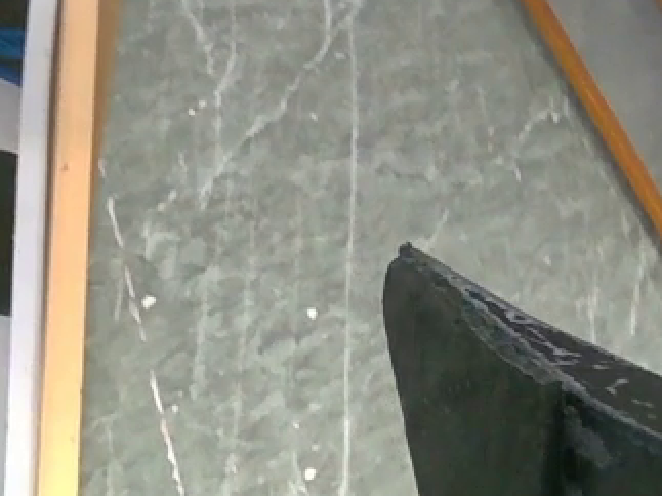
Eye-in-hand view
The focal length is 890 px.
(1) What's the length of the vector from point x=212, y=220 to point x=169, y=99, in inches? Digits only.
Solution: 3.1
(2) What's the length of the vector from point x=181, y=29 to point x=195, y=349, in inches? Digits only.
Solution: 7.8
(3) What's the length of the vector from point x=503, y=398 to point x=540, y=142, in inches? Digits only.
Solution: 25.7
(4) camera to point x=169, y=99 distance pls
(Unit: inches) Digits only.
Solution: 20.9
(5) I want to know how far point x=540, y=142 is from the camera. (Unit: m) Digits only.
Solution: 0.730
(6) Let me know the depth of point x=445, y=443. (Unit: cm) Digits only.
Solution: 12.2
